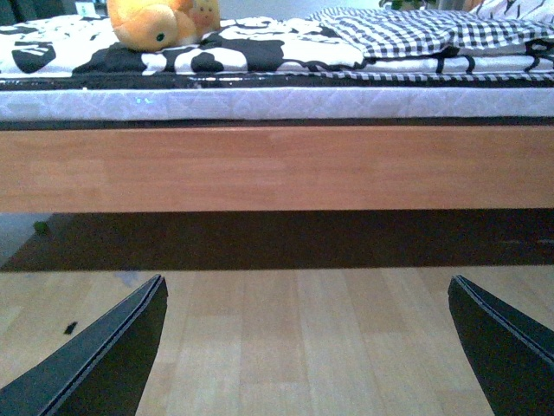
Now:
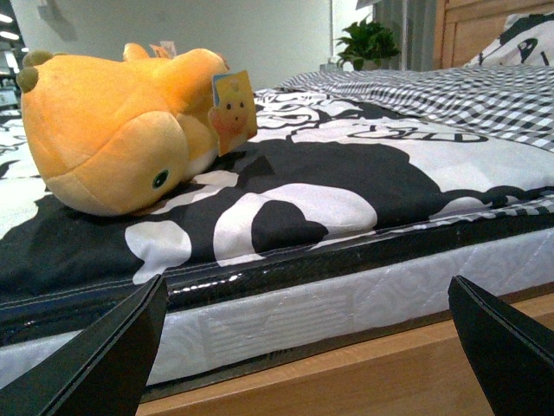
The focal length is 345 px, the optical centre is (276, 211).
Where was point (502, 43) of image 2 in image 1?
out of view
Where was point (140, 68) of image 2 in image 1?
out of view
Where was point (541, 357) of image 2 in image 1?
on the gripper
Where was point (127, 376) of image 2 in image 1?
on the gripper
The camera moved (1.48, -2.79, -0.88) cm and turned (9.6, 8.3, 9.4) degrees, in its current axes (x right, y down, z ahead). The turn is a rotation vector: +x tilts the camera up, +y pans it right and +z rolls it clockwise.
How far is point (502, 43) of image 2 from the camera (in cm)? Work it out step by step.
In image 1: out of view, so can't triangulate
Depth by eye ≈ 112.0 cm
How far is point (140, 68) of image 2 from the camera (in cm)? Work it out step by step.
In image 1: out of view, so can't triangulate
Depth by eye ≈ 30.6 cm
